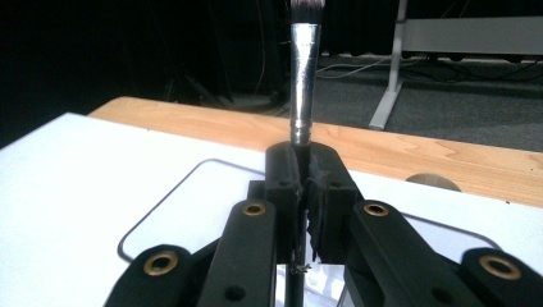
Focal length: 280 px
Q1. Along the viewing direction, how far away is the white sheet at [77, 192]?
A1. approx. 304 mm

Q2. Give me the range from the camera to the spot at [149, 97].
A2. approx. 1396 mm

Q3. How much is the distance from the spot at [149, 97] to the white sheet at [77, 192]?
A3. approx. 1207 mm

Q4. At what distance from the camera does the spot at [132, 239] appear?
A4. approx. 242 mm

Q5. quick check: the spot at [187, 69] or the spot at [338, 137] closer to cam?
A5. the spot at [338, 137]

